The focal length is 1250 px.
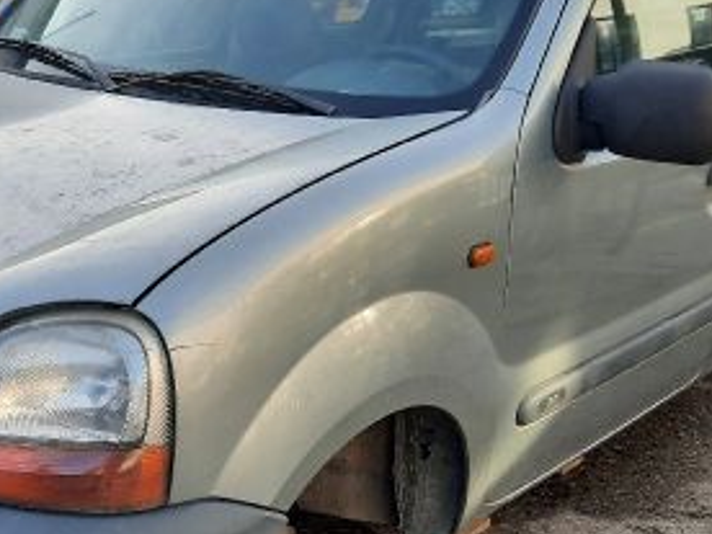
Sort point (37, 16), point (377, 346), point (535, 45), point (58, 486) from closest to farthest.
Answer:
1. point (58, 486)
2. point (377, 346)
3. point (535, 45)
4. point (37, 16)

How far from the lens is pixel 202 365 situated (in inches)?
75.7

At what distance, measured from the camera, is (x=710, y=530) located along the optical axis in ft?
11.8

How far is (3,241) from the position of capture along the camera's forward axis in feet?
6.70

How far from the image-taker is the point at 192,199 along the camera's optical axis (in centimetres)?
212

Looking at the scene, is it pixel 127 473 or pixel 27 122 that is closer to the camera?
pixel 127 473

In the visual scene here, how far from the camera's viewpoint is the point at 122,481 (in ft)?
6.19

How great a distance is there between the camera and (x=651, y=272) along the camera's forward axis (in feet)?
10.5

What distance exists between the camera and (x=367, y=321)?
2229 millimetres

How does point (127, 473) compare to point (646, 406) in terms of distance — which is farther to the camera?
point (646, 406)

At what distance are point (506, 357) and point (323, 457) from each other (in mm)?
623

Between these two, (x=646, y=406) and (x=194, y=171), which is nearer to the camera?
(x=194, y=171)

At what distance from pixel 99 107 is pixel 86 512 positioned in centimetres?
105

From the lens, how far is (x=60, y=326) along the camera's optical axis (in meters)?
1.90

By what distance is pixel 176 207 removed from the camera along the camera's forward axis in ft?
6.89

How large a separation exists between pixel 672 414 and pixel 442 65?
2.22 metres

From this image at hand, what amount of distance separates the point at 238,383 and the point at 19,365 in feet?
1.13

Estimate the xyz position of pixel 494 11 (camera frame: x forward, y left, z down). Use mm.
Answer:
(2775, -294, -548)

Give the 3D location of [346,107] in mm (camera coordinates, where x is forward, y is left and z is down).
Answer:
(2618, 21, -329)

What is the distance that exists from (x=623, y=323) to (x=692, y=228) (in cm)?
39

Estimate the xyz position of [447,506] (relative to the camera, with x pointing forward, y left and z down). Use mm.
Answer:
(2695, -197, 519)

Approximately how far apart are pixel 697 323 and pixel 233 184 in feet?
5.94

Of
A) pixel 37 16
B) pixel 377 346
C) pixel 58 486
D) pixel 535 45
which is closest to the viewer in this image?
pixel 58 486
